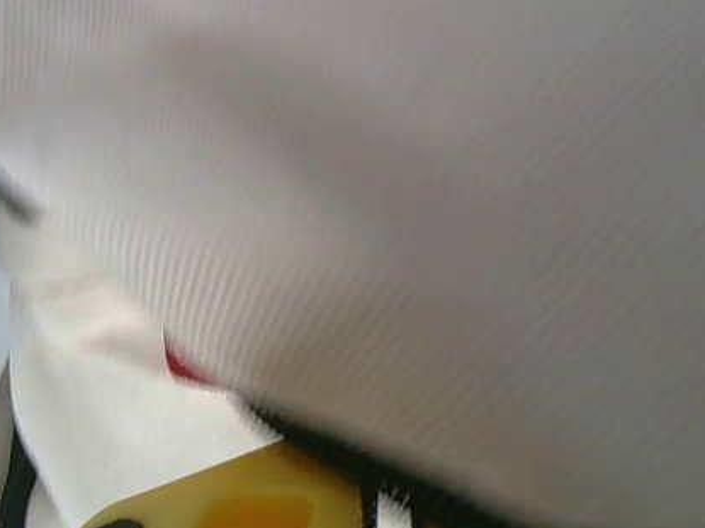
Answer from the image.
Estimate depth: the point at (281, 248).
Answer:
Looks like 8.9 cm.
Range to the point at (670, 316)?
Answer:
It's 7.3 cm away.
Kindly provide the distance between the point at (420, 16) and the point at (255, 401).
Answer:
They're about 5.6 cm apart.
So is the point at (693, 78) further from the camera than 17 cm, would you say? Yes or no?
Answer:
No
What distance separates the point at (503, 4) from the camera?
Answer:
About 8.4 cm.
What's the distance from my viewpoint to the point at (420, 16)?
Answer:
It's roughly 8.9 cm from the lens.
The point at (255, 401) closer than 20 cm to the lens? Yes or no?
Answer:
Yes
